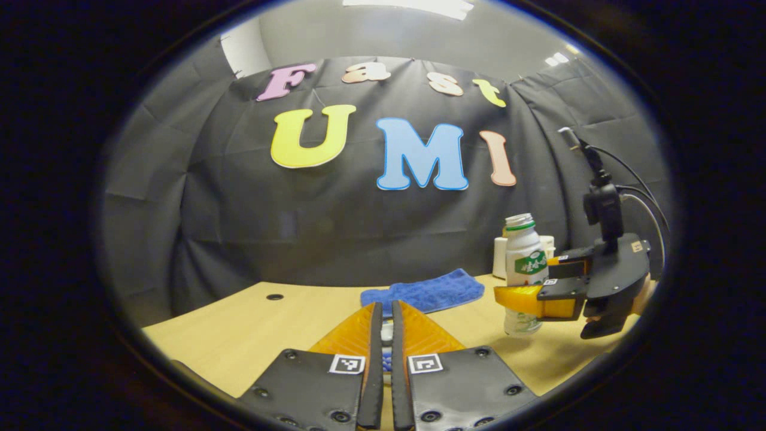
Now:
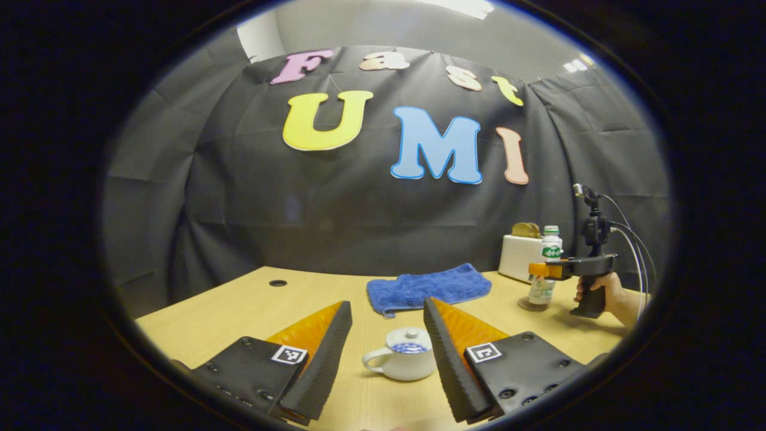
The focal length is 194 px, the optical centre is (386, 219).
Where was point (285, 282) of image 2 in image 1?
[281, 296]
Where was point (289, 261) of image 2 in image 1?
[284, 275]
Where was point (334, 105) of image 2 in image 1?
[319, 120]
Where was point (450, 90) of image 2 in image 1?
[431, 97]
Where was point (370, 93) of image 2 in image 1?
[352, 107]
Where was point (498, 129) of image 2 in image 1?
[481, 133]
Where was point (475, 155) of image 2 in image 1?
[460, 161]
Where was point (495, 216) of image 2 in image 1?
[484, 220]
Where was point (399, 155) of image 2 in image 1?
[384, 167]
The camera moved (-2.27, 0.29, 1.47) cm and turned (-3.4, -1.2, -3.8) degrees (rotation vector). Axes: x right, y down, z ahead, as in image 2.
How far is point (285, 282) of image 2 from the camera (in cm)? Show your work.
Match in image 1: (281, 296)
Lens distortion: too large to triangulate
Depth ≈ 51.1 cm
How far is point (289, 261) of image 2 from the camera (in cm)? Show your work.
Match in image 1: (284, 275)
Lens distortion: too large to triangulate
Depth ≈ 62.0 cm
